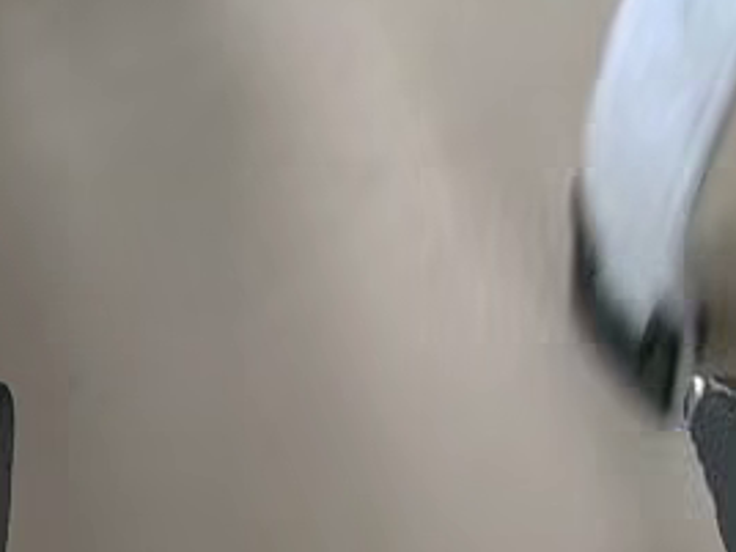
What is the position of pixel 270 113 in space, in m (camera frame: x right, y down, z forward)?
(-0.016, -0.027, 0.176)

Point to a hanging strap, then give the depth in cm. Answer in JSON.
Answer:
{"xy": [685, 108], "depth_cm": 10.7}

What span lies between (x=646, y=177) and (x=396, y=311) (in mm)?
45

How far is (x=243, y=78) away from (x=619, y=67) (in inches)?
3.29

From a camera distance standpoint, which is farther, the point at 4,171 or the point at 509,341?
the point at 4,171

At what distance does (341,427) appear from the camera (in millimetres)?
145

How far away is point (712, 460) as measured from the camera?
0.103 meters

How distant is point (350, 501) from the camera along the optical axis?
0.139 metres

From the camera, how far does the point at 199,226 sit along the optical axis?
17.2 centimetres

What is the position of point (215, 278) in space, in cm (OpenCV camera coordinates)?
(-2.4, 0.0, 16.6)

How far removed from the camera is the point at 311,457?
0.474ft

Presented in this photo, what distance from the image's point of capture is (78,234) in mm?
183

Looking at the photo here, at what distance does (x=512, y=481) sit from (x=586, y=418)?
12mm

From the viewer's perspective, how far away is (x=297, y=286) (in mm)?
159

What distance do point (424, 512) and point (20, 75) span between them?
12.7cm

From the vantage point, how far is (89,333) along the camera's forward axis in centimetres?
17.2

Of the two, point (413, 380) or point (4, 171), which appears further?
point (4, 171)
